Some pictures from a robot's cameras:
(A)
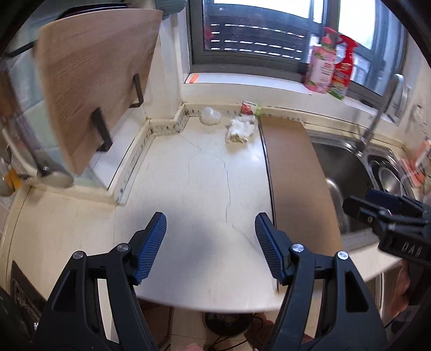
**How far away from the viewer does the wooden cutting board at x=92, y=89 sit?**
~17 cm.

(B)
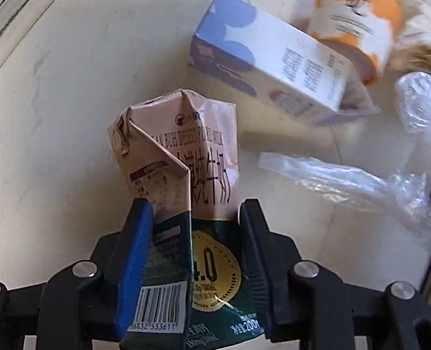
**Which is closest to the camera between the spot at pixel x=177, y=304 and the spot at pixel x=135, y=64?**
The spot at pixel x=177, y=304.

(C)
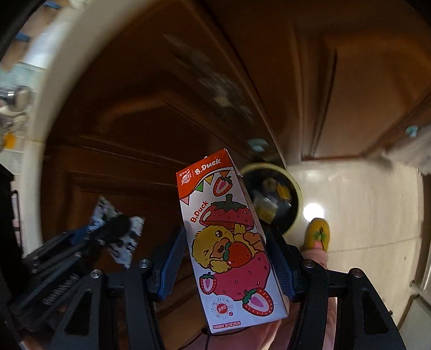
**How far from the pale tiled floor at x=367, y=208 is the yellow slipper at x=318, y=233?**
~28 cm.

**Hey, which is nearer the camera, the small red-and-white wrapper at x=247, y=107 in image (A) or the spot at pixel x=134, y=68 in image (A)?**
The spot at pixel x=134, y=68 in image (A).

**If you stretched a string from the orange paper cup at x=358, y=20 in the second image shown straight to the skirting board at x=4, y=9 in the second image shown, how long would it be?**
~22 cm.

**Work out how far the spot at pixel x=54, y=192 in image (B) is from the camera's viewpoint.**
~17 cm.

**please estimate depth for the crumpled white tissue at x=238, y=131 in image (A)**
~46 cm.

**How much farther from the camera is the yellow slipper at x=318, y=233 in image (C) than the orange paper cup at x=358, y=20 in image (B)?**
38 cm.

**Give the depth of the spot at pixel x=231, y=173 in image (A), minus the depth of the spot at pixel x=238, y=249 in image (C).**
31 cm.

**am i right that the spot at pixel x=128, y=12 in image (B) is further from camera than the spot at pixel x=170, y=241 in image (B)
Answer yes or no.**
Yes.

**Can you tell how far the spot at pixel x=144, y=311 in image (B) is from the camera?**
~10 cm.

